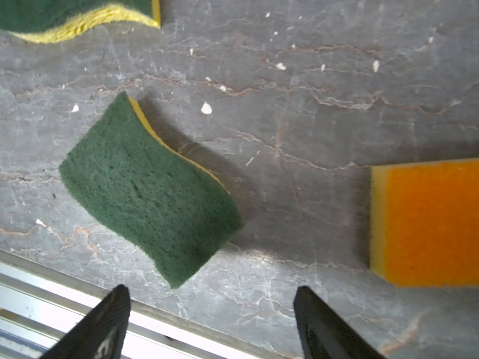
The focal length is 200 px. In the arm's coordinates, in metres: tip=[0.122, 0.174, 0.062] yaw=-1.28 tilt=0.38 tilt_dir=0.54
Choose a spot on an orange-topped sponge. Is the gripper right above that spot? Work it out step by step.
Orange-topped sponge: pixel (442, 206)
Going straight down, the gripper lands at: (224, 244)
Offset right in the image ~ 0.128 m
Offset up in the image ~ 0.035 m
Image right, in the arm's axes = (cos(yaw), sin(yaw)) = (cos(-1.28), sin(-1.28)) = (0.287, -0.958)
Image up, in the arm's axes = (-sin(yaw), cos(yaw)) = (0.958, 0.287)
Move = offset right * image right + offset up * image up = 0.128 * (0.287, -0.958) + 0.035 * (0.958, 0.287) = (0.070, -0.113) m
New position = tip + move = (0.122, 0.174) + (0.070, -0.113) = (0.192, 0.061) m
Length of the move = sqrt(0.070**2 + (-0.113)**2) = 0.133 m
Lined up (within 0.02 m)? 0.133 >= 0.02, so no
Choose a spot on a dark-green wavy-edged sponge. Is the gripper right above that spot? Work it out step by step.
Dark-green wavy-edged sponge: pixel (146, 191)
Going straight down, the gripper lands at: (224, 244)
Offset right in the image ~ -0.049 m
Offset up in the image ~ 0.040 m
Image right, in the arm's axes = (cos(yaw), sin(yaw)) = (cos(-1.28), sin(-1.28)) = (0.287, -0.958)
Image up, in the arm's axes = (-sin(yaw), cos(yaw)) = (0.958, 0.287)
Move = offset right * image right + offset up * image up = -0.049 * (0.287, -0.958) + 0.040 * (0.958, 0.287) = (0.024, 0.058) m
New position = tip + move = (0.122, 0.174) + (0.024, 0.058) = (0.146, 0.232) m
Length of the move = sqrt(0.024**2 + 0.058**2) = 0.063 m
Lined up (within 0.02 m)? 0.063 >= 0.02, so no
